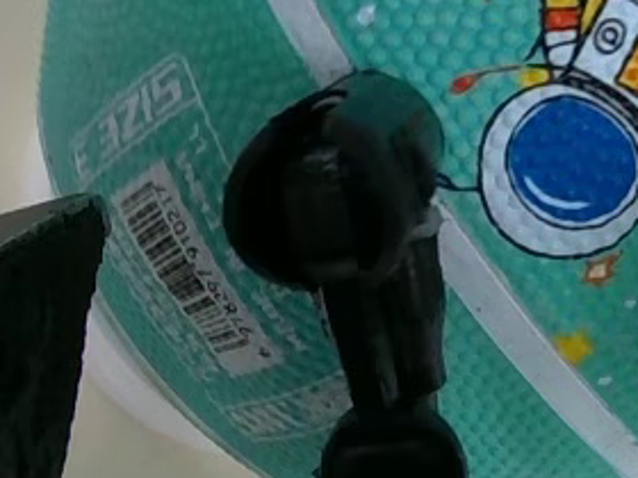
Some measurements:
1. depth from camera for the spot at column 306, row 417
~117 mm
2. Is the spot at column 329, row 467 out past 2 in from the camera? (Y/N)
Y
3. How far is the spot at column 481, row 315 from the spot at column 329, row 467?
~27 mm
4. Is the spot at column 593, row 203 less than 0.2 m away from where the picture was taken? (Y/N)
Y
